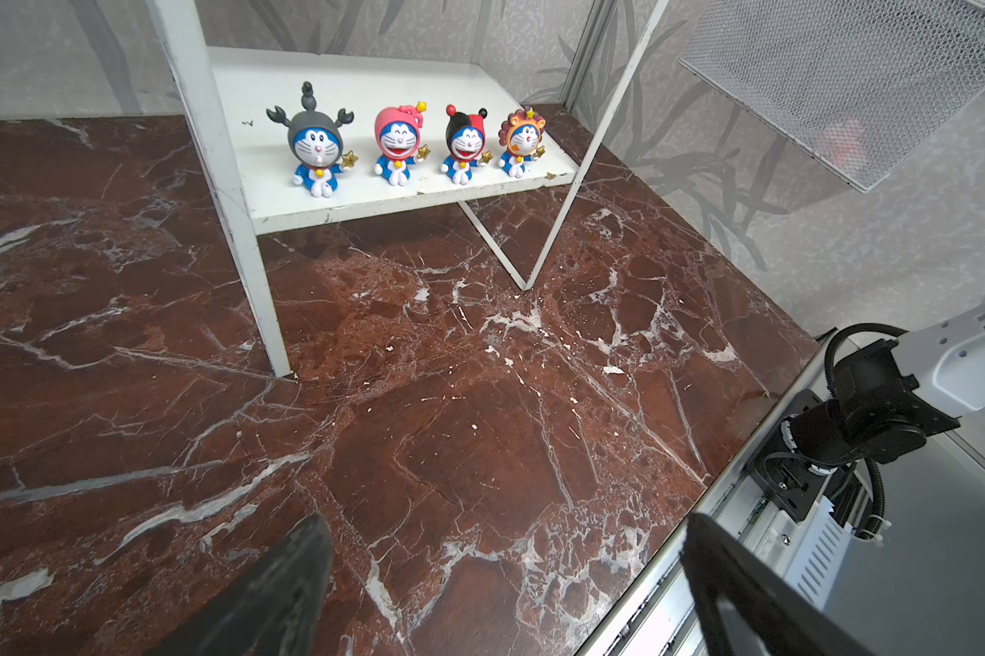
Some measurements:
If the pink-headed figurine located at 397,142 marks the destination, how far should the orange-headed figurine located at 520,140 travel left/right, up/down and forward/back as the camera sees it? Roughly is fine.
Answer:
Left: 8 cm, down: 3 cm and back: 5 cm.
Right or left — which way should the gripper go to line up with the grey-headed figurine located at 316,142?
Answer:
Left.
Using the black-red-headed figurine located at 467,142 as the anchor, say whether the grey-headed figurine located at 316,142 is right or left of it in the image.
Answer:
Left.
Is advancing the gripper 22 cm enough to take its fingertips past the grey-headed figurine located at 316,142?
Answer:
Yes.
